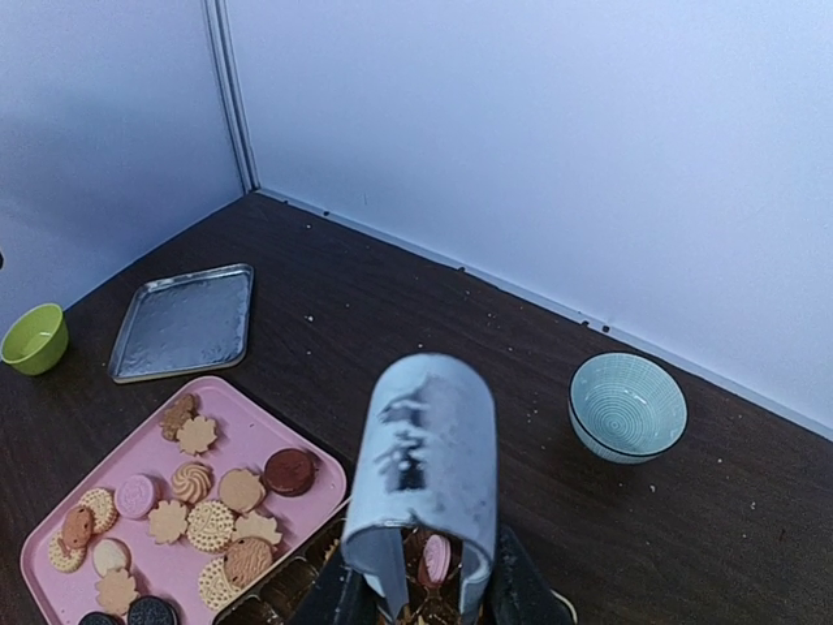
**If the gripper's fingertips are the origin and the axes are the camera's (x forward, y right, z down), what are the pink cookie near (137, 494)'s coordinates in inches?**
(8.9, -10.2, 4.4)

